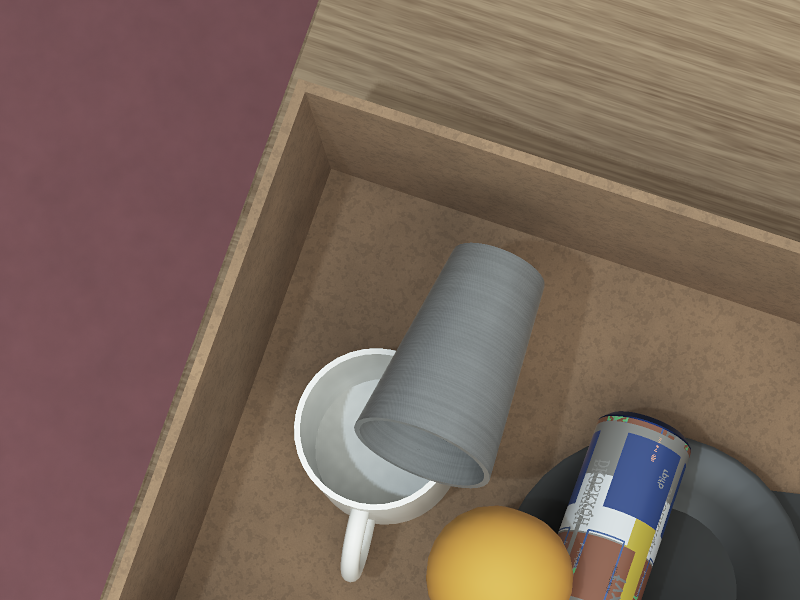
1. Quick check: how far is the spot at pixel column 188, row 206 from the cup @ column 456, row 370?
1.10 m
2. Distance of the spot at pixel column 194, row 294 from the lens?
2.16 m
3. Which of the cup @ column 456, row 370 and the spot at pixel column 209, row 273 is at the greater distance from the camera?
the spot at pixel column 209, row 273
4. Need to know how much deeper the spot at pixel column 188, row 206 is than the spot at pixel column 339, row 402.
0.91 m
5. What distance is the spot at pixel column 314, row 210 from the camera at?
1.28 m
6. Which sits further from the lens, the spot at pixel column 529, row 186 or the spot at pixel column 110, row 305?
the spot at pixel column 110, row 305
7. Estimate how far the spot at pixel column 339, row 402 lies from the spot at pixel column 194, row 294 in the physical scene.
0.91 m
